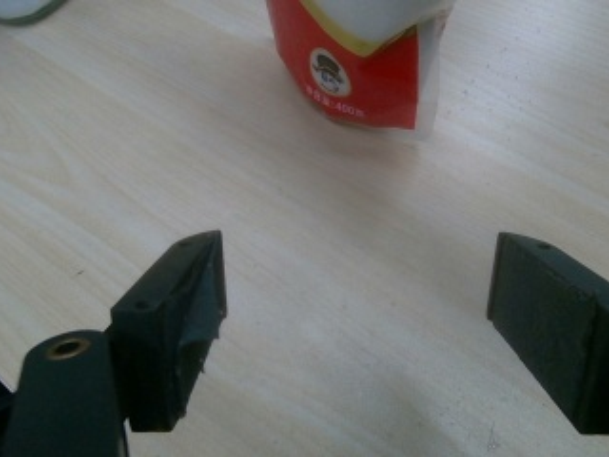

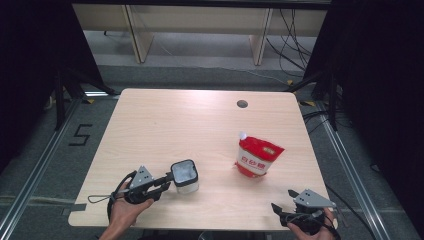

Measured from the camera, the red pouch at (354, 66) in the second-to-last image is 15.6 cm away.
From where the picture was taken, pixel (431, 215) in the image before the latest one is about 17.3 cm away.
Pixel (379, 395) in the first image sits 13.3 cm from the camera.
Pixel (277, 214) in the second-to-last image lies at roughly 17.2 cm from the camera.
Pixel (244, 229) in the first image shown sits 16.8 cm from the camera.
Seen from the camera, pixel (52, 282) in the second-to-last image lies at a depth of 15.5 cm.
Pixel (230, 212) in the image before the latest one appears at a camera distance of 17.2 cm.
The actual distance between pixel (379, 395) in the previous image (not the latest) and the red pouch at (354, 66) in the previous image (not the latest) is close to 11.8 cm.
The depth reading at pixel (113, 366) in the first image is 6.4 cm.
